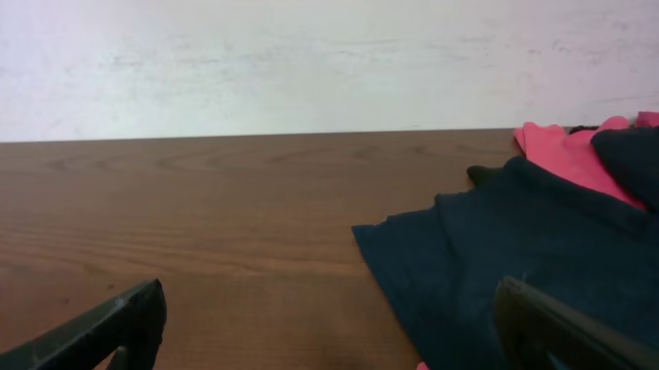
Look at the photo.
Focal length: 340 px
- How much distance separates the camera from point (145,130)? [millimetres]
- approximately 644 millimetres
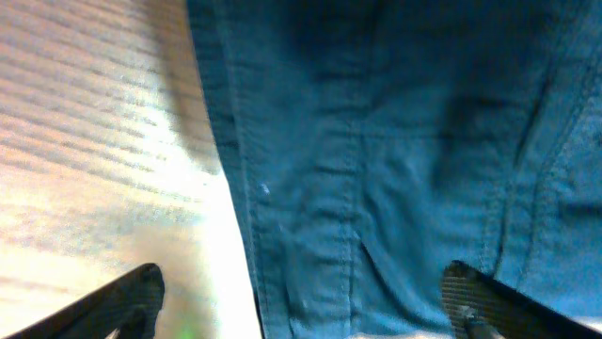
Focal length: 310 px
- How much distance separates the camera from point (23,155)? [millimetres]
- approximately 121 millimetres
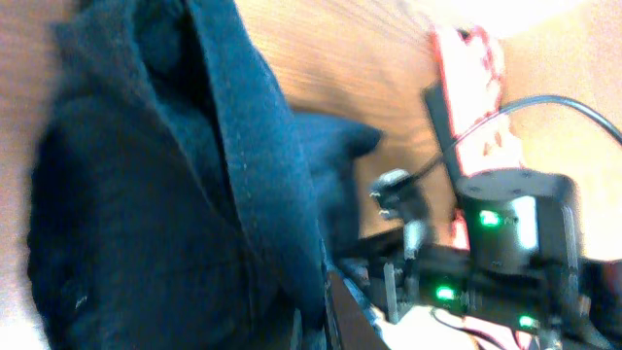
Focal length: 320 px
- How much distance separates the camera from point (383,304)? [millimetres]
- approximately 284 millimetres
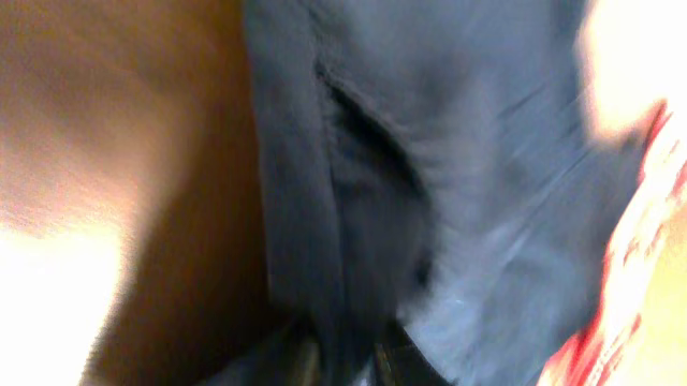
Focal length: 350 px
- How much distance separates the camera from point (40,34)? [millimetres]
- approximately 115 millimetres
